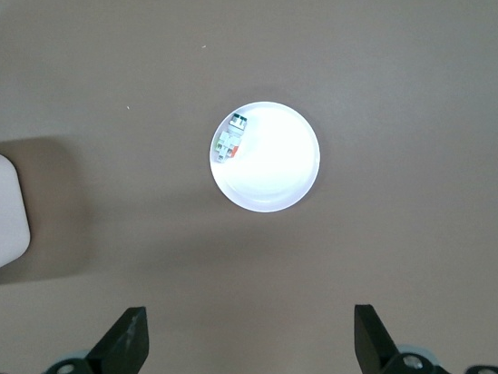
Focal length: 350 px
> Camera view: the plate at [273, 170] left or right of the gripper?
right
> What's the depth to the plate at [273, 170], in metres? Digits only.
0.602
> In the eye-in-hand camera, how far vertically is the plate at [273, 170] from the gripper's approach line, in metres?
up: 0.033
